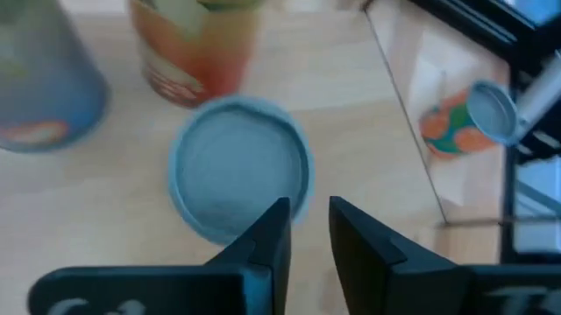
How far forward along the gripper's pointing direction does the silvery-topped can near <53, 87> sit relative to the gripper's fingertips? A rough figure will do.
Approx. 0.03 m.
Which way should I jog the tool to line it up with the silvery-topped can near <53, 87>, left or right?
I'd say left.
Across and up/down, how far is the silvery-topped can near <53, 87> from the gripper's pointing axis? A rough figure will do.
Go 0.11 m to the left and 0.04 m up.
